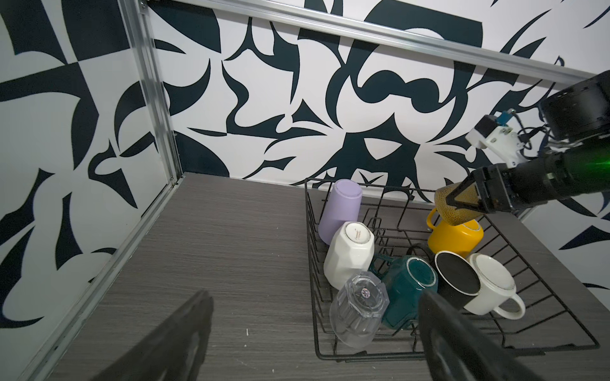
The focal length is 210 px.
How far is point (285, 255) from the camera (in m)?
0.468
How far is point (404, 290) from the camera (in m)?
0.327
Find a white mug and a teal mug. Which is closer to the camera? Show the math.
White mug: at (348, 259), depth ≈ 35.5 cm
Teal mug: at (410, 277), depth ≈ 32.2 cm
Compare the depths: 32.2 < 35.5
Closer to the camera: teal mug
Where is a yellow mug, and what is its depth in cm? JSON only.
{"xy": [458, 238], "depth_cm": 47.0}
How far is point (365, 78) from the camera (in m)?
0.529
